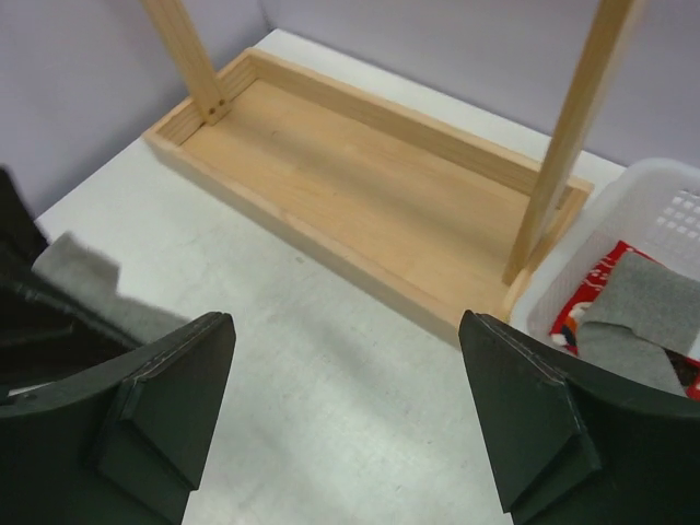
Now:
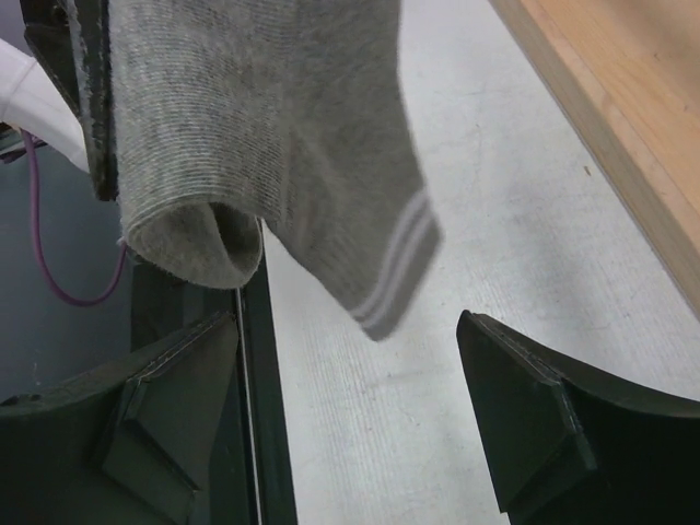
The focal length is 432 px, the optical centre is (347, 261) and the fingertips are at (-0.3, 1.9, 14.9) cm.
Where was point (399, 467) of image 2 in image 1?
out of view
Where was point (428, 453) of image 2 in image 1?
out of view
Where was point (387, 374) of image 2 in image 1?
[243, 502]
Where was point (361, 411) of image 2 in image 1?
out of view
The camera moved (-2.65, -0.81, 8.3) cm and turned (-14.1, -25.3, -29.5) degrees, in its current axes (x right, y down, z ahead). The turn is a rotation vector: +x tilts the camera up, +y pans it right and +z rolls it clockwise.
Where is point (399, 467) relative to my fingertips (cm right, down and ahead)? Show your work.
In image 1: out of view, so can't triangulate
Estimated depth: about 36.1 cm
Right of the camera: about 4.4 cm
Down from the camera: about 17.4 cm
Offset = (right, down, depth) - fingertips = (4.4, 17.4, 36.1) - (-0.3, 1.9, 14.9) = (4.7, 15.5, 21.2) cm
Would closing now pinch that exact spot? no
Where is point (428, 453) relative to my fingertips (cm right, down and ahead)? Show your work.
In image 1: out of view, so can't triangulate
Estimated depth: about 35.9 cm
Right of the camera = (x - centre x) * depth / focal length = (428 - 347) * 35.9 / 432 = 6.7 cm
Down from the camera = (y - centre y) * depth / focal length = (453 - 261) * 35.9 / 432 = 16.0 cm
Offset = (right, down, depth) - fingertips = (6.7, 16.0, 35.9) - (-0.3, 1.9, 14.9) = (7.0, 14.1, 21.0) cm
Would closing now pinch that exact spot? no
